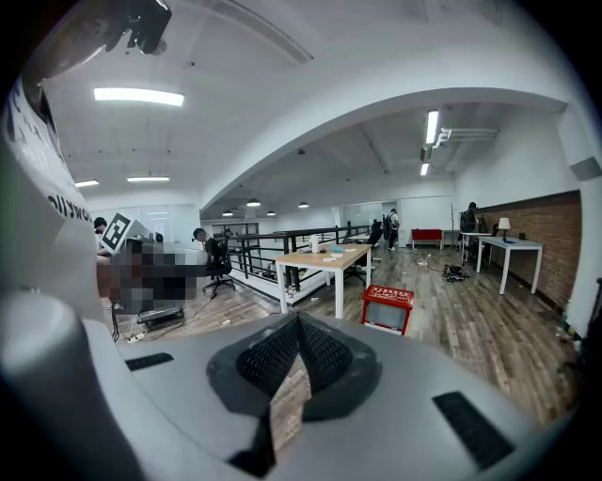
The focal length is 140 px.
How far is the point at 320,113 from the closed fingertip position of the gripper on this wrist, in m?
1.889

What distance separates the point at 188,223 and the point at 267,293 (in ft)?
14.349

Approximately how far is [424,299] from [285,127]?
3.032 metres

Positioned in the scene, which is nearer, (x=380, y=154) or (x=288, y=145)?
(x=288, y=145)

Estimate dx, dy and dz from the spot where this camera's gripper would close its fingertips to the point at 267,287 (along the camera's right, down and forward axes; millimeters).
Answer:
(-569, 722, 2297)

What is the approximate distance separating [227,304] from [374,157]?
573.6 centimetres

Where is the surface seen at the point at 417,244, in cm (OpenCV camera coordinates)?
(489.7, 8.0, 501.7)

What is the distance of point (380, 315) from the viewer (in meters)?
1.064

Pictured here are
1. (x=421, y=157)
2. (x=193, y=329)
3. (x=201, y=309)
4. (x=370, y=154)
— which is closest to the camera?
(x=193, y=329)

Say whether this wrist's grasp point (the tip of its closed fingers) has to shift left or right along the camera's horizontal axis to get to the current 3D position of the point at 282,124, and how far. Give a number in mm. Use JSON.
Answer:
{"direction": "left", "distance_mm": 240}

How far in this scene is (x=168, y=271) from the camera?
0.585 ft

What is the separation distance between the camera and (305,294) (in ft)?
6.753

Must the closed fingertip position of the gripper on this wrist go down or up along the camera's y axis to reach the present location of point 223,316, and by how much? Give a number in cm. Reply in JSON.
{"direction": "down", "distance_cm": 92.5}

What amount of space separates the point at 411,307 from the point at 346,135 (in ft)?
12.708

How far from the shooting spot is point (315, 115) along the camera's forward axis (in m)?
1.287

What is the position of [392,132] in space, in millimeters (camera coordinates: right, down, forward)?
(2382, -2847, 2759)

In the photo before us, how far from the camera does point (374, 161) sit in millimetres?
4387

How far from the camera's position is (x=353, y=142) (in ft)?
10.775

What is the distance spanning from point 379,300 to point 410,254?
4468 mm

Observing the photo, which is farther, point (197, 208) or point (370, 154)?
point (197, 208)

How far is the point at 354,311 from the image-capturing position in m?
1.605

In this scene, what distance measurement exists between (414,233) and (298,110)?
5.735 metres

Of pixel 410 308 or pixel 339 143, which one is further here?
pixel 339 143

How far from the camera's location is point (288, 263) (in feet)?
4.660

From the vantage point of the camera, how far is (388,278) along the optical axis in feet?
8.122

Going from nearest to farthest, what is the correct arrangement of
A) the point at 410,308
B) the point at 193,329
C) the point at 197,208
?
the point at 410,308 → the point at 193,329 → the point at 197,208

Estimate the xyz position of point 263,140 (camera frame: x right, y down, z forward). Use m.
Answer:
(-0.571, -1.601, 1.910)
